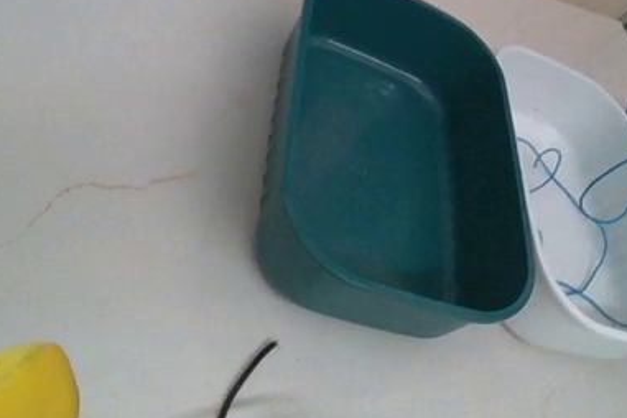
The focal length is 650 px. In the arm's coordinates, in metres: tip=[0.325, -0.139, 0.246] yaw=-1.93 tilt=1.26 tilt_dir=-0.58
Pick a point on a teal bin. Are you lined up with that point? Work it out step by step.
Teal bin: pixel (394, 224)
Going straight down, the gripper lands: below the image
Offset right in the image ≈ 0.146 m
Offset up in the image ≈ 0.210 m
Image right, in the arm's axes = (cos(yaw), sin(yaw)) = (cos(-1.93), sin(-1.93)) = (-0.352, -0.936)
Image up, in the arm's axes = (-sin(yaw), cos(yaw)) = (0.936, -0.352)
Move = offset right × image right + offset up × image up = 0.146 × (-0.352, -0.936) + 0.210 × (0.936, -0.352) = (0.145, -0.211) m
Target = tip + move = (0.325, -0.139) + (0.145, -0.211) = (0.470, -0.350) m
Length of the move = √(0.145² + (-0.211)²) = 0.256 m
Lined up (within 0.02 m)? 0.256 ≥ 0.02, so no
